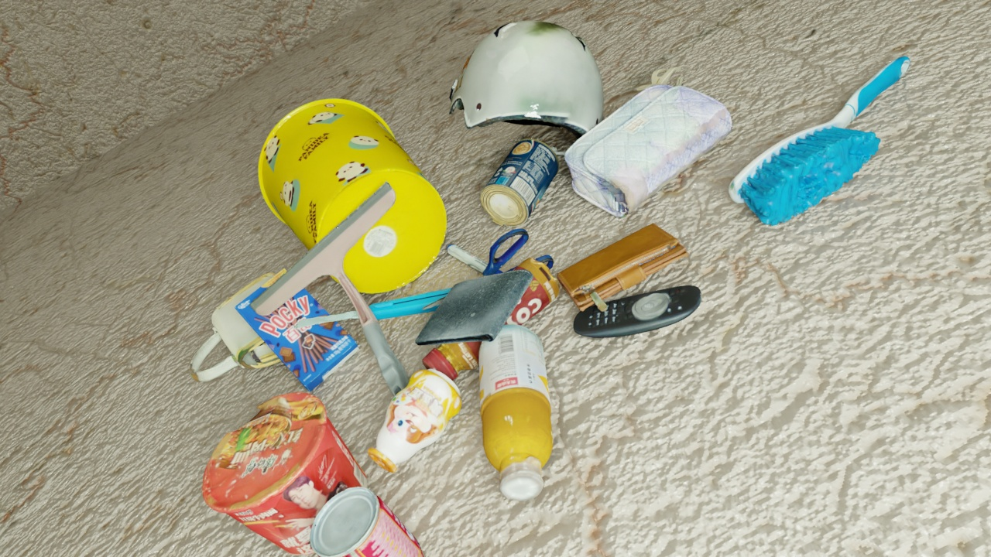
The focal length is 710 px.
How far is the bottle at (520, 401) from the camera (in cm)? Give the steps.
Edges: (509, 324), (521, 500)
Physical span across the line of sight ≈ 16.9 cm
Span in the image = √((521 - 509)² + (500 - 324)²) = 176 px
Depth = focal length × physical span / span in the image = 710 × 16.9 / 176 = 68.2 cm
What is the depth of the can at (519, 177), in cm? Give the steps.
Edges: (545, 144), (493, 222)
Physical span across the line of sight ≈ 13.2 cm
Span in the image = √((545 - 493)² + (222 - 144)²) = 94 px
Depth = focal length × physical span / span in the image = 710 × 13.2 / 94 = 99.7 cm
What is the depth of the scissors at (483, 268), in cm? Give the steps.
Edges: (446, 247), (557, 291)
Physical span across the line of sight ≈ 14.3 cm
Span in the image = √((557 - 446)² + (291 - 247)²) = 119 px
Depth = focal length × physical span / span in the image = 710 × 14.3 / 119 = 85.3 cm
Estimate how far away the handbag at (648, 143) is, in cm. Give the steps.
Edges: (579, 195), (705, 94)
Physical span across the line of sight ≈ 21.1 cm
Span in the image = √((705 - 579)² + (195 - 94)²) = 161 px
Depth = focal length × physical span / span in the image = 710 × 21.1 / 161 = 93.0 cm
